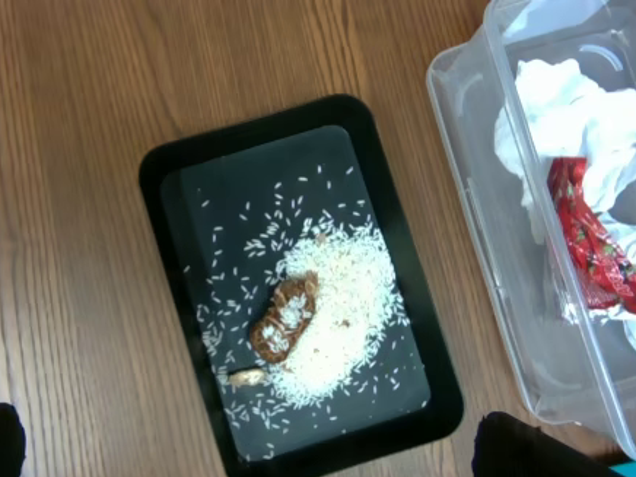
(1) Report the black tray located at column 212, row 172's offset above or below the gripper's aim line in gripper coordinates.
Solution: 34mm down
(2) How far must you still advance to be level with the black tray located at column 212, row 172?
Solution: 319mm
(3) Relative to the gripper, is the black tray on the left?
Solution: Yes
